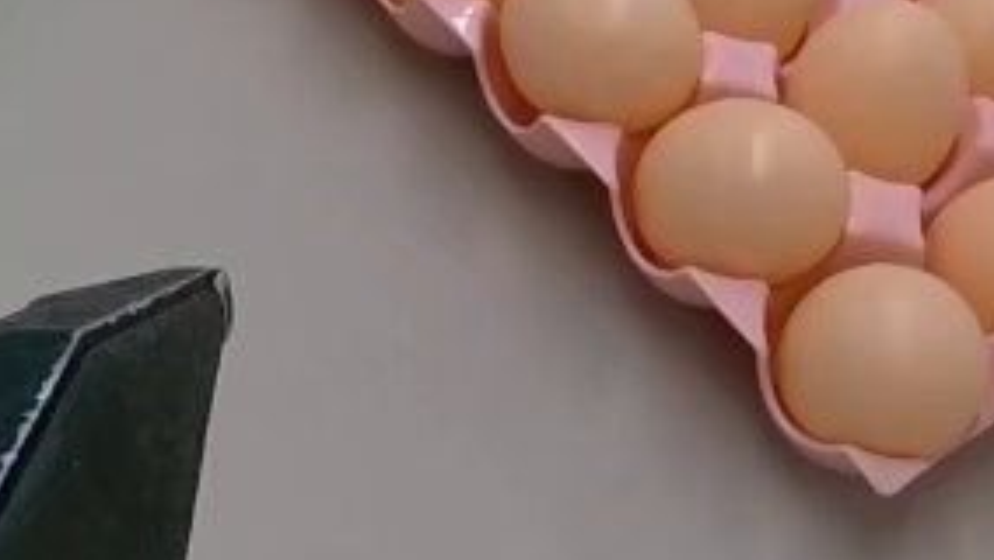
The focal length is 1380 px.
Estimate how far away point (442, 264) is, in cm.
29.7
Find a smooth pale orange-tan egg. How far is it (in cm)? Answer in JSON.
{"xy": [883, 351], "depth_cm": 25.2}
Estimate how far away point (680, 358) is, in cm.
29.1
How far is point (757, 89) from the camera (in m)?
0.302
